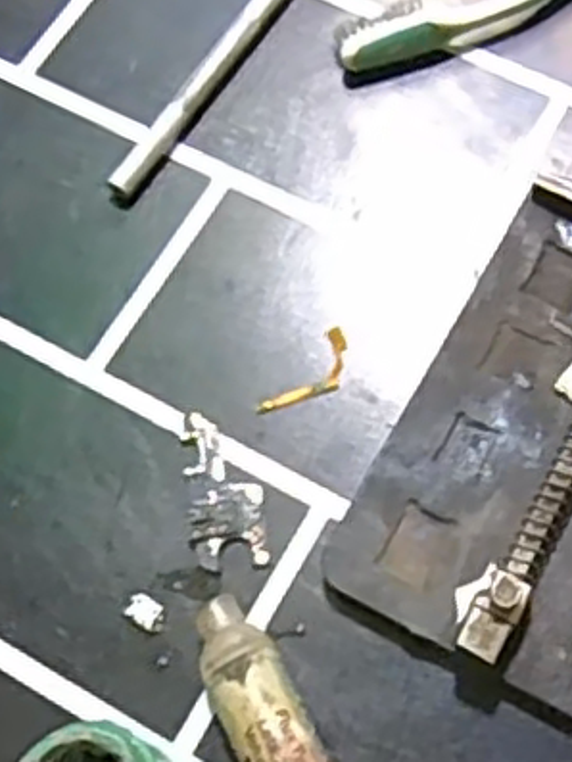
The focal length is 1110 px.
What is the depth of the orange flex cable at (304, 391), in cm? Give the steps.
Edges: (340, 327), (261, 413)
Physical size ≈ 3.1 cm
Size in pixels = √((340 − 261)² + (413 − 327)²) = 117 px
Depth = focal length × physical size / size in pixels = 1110 × 3.1 / 117 = 29.4 cm
